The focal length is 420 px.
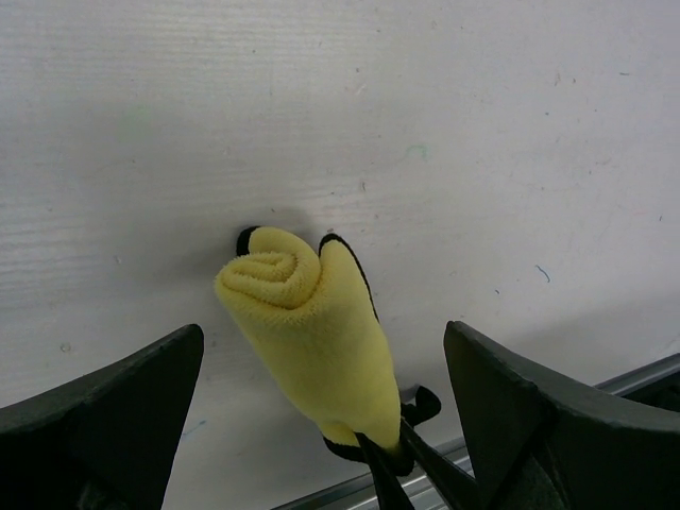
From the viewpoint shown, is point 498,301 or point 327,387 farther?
point 498,301

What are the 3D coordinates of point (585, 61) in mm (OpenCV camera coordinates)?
(150, -124, 256)

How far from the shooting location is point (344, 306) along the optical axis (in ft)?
0.543

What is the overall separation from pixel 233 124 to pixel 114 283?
0.088 m

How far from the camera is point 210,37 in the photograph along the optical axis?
168 mm

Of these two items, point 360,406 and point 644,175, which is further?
point 644,175

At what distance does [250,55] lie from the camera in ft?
0.577

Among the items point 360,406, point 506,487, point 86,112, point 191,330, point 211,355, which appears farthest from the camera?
point 211,355

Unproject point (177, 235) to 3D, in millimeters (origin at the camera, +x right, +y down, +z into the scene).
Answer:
(-77, -11, 188)

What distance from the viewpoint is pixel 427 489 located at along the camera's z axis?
1.053ft

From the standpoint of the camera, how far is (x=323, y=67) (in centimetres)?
19.1

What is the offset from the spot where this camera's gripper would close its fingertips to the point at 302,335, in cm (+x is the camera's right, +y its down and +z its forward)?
(-0.9, 0.6, 1.5)

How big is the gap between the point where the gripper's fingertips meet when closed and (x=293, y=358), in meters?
0.031

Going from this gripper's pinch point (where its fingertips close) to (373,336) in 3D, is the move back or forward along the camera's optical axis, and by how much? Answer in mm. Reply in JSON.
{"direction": "forward", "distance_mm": 36}

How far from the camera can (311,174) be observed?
20.6 centimetres

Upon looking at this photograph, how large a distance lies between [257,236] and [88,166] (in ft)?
0.238

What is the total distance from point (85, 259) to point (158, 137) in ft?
0.200

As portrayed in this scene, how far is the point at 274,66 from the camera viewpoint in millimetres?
181

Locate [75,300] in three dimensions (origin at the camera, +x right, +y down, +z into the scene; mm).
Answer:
(-118, 18, 179)

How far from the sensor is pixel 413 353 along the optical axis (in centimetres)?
27.8

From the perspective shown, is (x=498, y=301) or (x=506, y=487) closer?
(x=506, y=487)

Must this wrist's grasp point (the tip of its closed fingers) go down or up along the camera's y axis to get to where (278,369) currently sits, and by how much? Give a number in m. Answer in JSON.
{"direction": "down", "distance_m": 0.023}

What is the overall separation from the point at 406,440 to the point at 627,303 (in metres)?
0.283

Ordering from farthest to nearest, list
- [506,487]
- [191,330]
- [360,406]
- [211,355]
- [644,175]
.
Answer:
[644,175] → [211,355] → [360,406] → [191,330] → [506,487]

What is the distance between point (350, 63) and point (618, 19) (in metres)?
0.188

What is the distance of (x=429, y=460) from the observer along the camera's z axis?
198 mm

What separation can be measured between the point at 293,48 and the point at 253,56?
19 mm
